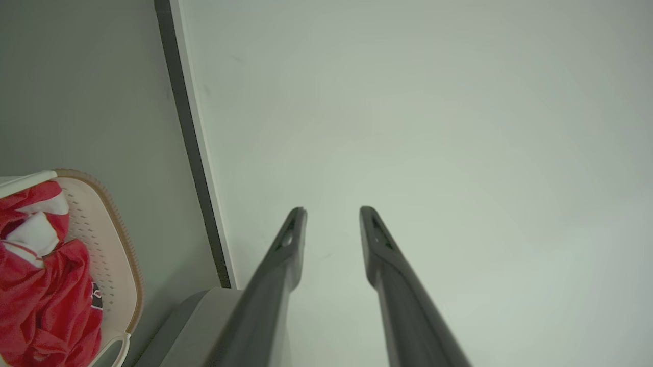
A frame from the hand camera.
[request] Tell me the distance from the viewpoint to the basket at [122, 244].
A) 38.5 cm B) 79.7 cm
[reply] A
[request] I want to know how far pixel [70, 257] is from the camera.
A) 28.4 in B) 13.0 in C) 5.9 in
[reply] B
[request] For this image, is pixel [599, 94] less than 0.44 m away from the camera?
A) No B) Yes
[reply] A
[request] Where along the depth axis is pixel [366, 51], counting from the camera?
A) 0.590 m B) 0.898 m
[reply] A
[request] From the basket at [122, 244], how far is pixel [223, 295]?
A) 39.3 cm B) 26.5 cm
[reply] A
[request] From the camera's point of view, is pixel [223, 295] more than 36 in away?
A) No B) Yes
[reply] A
